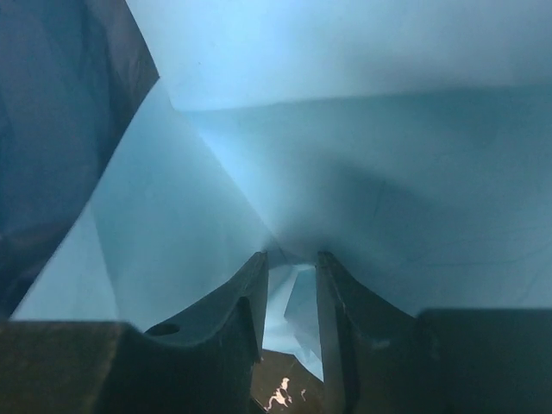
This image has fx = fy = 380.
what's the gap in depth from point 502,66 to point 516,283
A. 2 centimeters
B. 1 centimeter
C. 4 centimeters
A
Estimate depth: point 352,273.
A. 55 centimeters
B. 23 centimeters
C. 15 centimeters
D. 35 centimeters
C
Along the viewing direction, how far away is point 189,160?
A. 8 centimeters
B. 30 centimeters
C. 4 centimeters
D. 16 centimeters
D
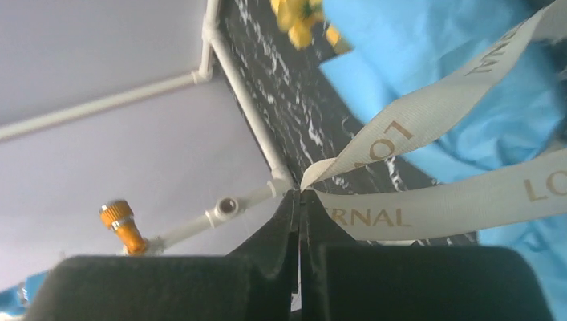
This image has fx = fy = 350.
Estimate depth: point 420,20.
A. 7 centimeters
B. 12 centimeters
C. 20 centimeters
C
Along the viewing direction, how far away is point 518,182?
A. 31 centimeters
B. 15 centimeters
B
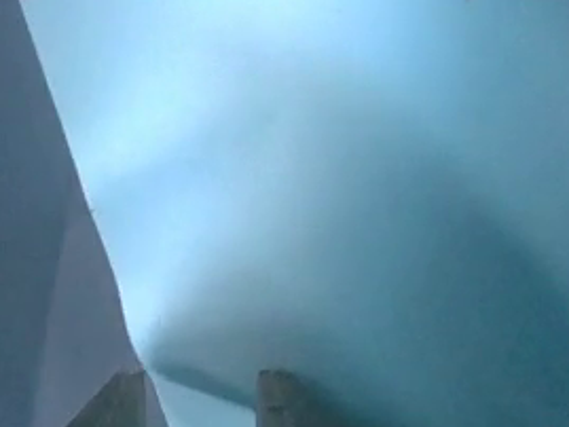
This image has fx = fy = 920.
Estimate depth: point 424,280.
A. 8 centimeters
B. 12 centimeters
B
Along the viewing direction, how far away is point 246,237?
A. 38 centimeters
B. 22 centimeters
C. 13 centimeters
C
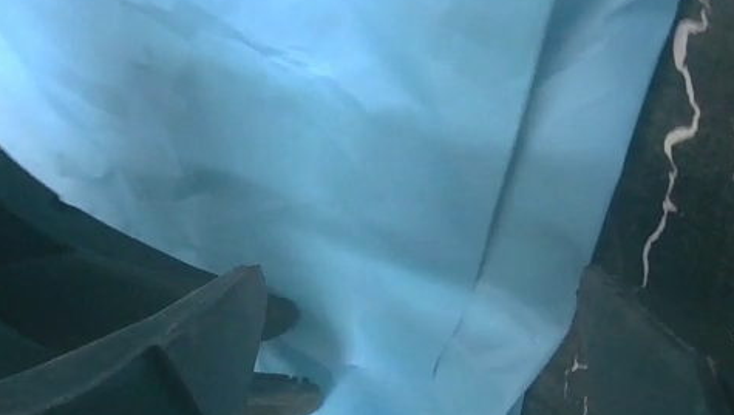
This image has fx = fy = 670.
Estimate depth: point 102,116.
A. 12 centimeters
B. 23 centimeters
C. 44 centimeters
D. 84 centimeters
B
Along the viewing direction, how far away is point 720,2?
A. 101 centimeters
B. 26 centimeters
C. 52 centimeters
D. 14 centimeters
D
